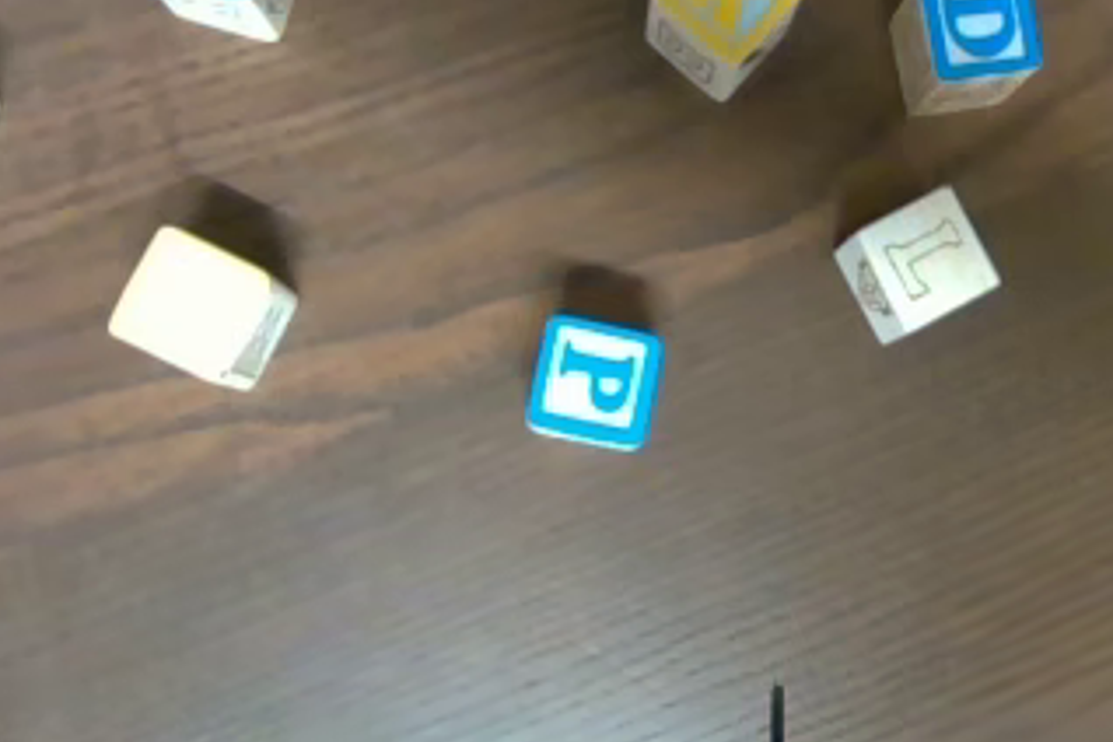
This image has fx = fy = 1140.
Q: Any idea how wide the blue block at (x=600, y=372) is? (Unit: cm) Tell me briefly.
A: Maybe 3.1 cm.
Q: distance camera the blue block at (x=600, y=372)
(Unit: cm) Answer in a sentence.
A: I'd say 29.3 cm.
